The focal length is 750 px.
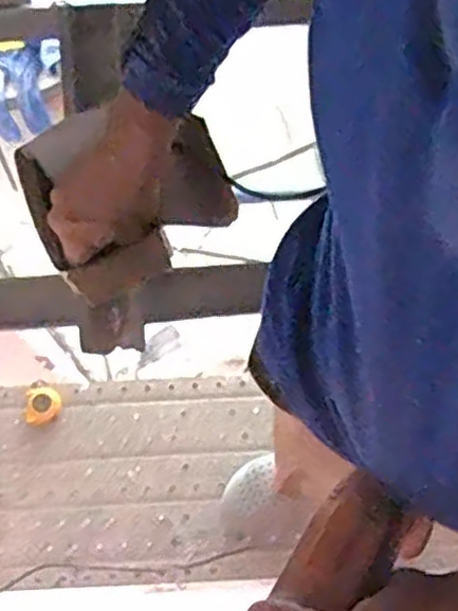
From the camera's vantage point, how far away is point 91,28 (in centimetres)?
77.8

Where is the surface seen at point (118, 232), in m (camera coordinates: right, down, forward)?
(-0.093, -0.061, 0.637)

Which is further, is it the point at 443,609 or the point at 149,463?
the point at 149,463

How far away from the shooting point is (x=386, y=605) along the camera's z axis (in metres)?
0.47

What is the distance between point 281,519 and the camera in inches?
59.43

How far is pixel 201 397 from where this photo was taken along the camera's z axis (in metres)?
1.60

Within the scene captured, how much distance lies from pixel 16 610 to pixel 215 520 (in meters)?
0.44

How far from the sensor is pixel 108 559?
4.917ft

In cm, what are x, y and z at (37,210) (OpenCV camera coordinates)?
(-17.2, -8.4, 67.8)

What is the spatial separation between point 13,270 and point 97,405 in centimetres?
44.8

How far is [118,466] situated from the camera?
5.119 feet

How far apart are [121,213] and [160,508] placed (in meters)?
1.04

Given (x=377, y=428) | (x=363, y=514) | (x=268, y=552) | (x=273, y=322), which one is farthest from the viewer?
(x=268, y=552)

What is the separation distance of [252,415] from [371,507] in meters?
1.08

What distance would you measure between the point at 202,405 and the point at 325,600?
111.9 cm

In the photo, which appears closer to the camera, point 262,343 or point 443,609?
point 443,609

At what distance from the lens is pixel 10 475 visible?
5.079ft

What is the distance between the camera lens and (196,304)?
0.77 m

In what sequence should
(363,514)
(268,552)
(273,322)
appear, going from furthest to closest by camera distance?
(268,552) → (273,322) → (363,514)

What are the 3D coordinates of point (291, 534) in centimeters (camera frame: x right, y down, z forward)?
(12.9, 47.1, 150.7)

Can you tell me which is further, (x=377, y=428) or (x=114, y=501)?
(x=114, y=501)

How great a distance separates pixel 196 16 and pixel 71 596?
49.66 inches

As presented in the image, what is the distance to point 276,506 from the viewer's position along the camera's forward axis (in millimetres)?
1501
